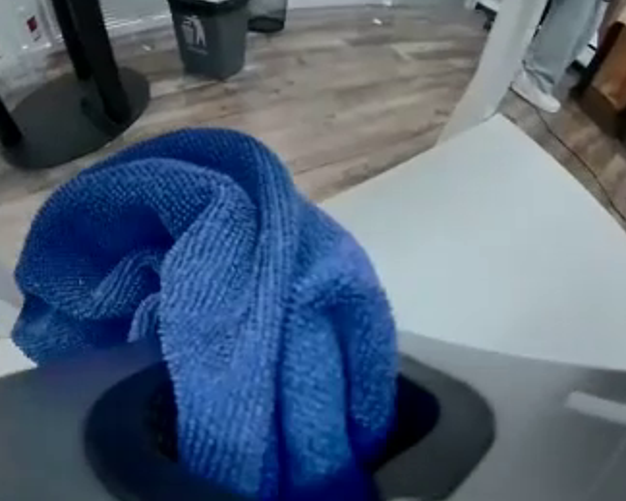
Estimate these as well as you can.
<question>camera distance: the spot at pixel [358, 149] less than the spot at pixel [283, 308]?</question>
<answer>no</answer>
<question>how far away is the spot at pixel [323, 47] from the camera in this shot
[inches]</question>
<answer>about 42.4 in</answer>
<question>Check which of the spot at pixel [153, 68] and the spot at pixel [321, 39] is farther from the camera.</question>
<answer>the spot at pixel [321, 39]</answer>
